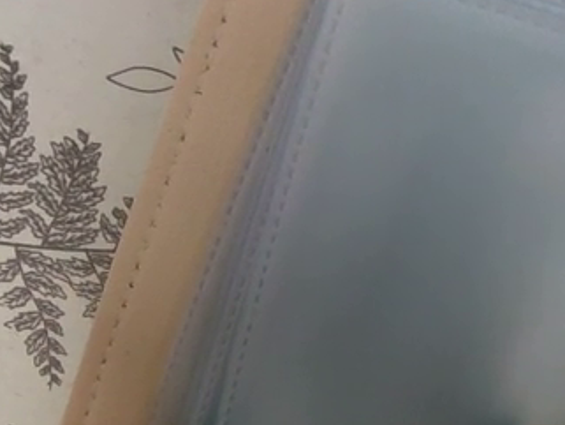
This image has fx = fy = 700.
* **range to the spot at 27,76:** 3.8 in
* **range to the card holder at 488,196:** 3.3 in
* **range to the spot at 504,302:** 3.4 in
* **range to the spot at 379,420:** 3.7 in
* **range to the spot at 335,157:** 3.4 in
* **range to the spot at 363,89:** 3.3 in
